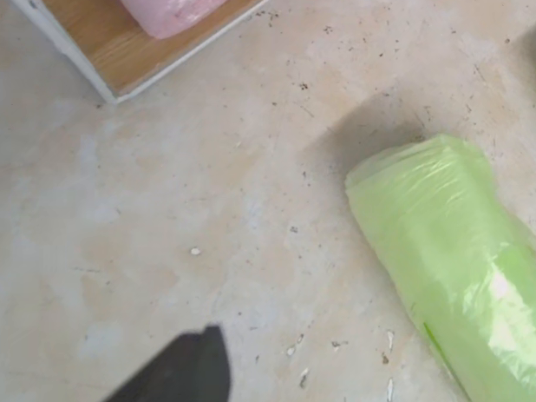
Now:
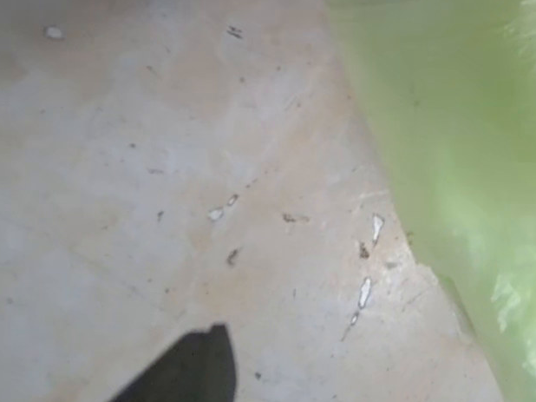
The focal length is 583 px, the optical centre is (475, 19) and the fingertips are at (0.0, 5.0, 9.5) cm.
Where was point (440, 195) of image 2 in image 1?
[421, 257]
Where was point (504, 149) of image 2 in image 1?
[446, 218]
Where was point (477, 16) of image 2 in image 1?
[422, 163]
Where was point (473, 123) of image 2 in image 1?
[431, 211]
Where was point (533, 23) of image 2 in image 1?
[449, 159]
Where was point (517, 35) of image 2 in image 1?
[443, 165]
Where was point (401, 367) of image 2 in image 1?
out of view
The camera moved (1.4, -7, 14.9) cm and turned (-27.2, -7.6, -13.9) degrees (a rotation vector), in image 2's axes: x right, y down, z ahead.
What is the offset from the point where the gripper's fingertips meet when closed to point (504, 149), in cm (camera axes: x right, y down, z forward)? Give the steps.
Match in image 1: (446, 218)
Lens distortion: small, but non-square pixels can throw off triangulation
Estimated depth: about 12.2 cm
Right of the camera: about 0.6 cm
Down from the camera: about 2.5 cm
From the fingertips = (right, down, depth) - fingertips = (0.6, 2.5, 12.2) - (0.0, 5.0, 9.5) = (0.6, -2.5, 2.7) cm
If I closed now, would that point be between the fingertips? no
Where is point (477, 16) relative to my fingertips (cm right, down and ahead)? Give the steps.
Match in image 1: (422, 163)
Lens distortion: small, but non-square pixels can throw off triangulation
Estimated depth: about 12.5 cm
Right of the camera = (x - centre x) * depth / focal length = (477 - 475) * 12.5 / 583 = 0.0 cm
Down from the camera = (y - centre y) * depth / focal length = (16 - 19) * 12.5 / 583 = -0.1 cm
From the fingertips = (right, down, depth) - fingertips = (0.0, -0.1, 12.5) - (0.0, 5.0, 9.5) = (0.0, -5.1, 3.0) cm
If I closed now, would that point be between the fingertips? no
